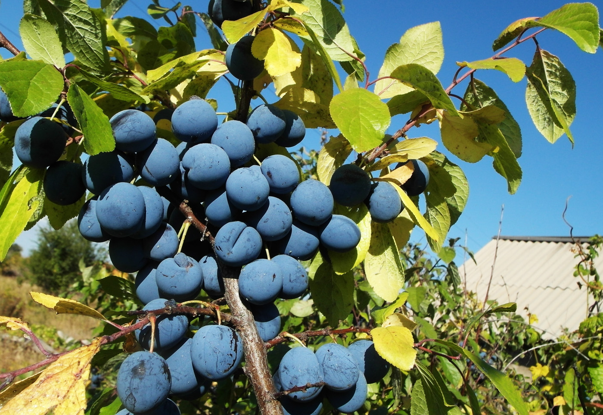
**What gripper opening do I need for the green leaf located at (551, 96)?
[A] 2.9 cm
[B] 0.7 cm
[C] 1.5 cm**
[A]

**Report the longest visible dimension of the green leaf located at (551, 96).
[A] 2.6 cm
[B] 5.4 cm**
[B]

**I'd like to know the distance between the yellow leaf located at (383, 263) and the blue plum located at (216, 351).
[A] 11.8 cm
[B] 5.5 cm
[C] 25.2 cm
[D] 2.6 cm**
[A]

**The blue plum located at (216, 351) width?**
2.5 cm

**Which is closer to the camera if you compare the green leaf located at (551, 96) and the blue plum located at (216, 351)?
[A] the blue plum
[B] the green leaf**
[A]

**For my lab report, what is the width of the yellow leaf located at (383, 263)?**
2.2 cm

